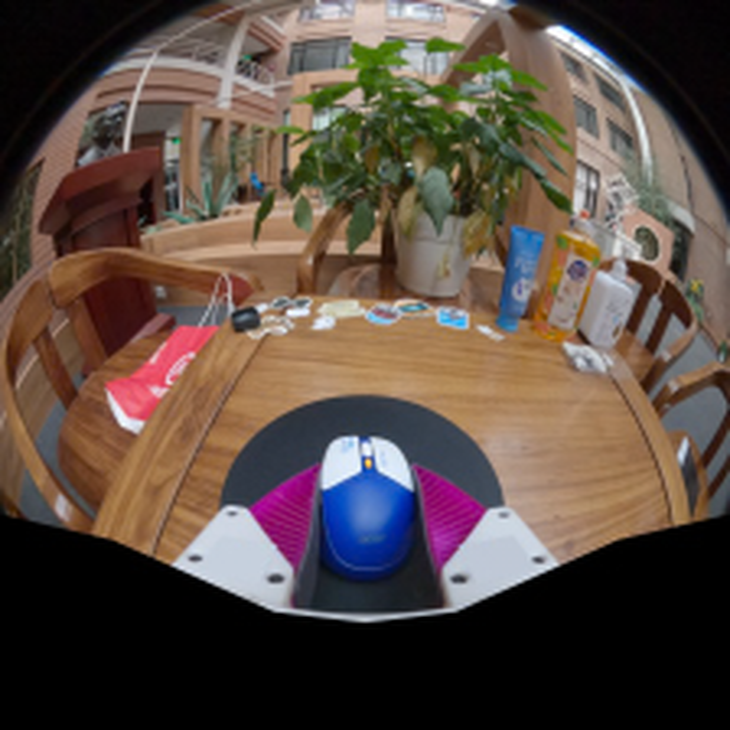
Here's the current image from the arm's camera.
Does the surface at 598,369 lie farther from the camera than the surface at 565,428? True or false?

true

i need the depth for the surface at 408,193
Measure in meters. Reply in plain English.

The distance from the camera to the surface at 408,193 is 0.624 m.

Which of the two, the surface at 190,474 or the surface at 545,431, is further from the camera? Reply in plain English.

Checking the surface at 190,474 against the surface at 545,431, the farther from the camera turns out to be the surface at 545,431.

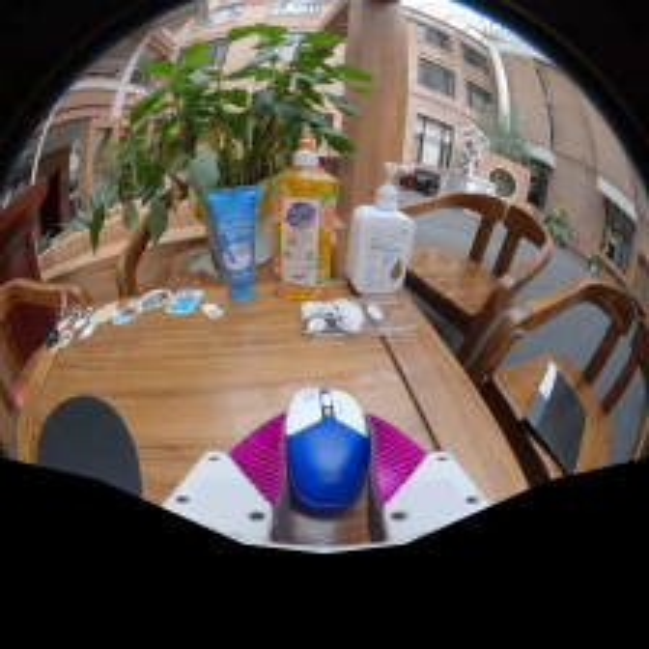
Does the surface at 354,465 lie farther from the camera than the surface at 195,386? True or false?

false

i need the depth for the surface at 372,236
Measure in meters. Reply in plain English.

The distance from the camera to the surface at 372,236 is 0.323 m.

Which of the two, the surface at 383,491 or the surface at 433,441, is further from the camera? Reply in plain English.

Checking the surface at 383,491 against the surface at 433,441, the farther from the camera turns out to be the surface at 433,441.

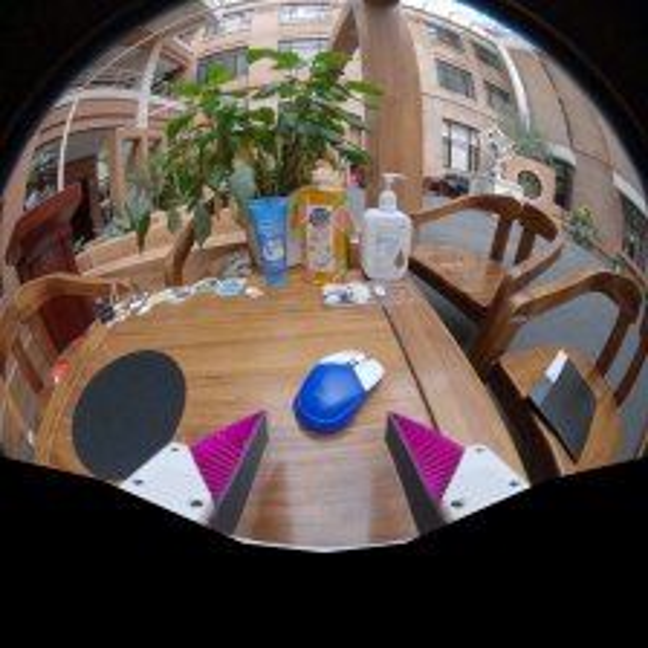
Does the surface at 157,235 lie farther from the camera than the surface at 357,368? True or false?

true

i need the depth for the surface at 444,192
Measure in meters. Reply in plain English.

The distance from the camera to the surface at 444,192 is 5.139 m.

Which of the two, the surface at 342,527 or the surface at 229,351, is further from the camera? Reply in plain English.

Checking the surface at 342,527 against the surface at 229,351, the farther from the camera turns out to be the surface at 229,351.

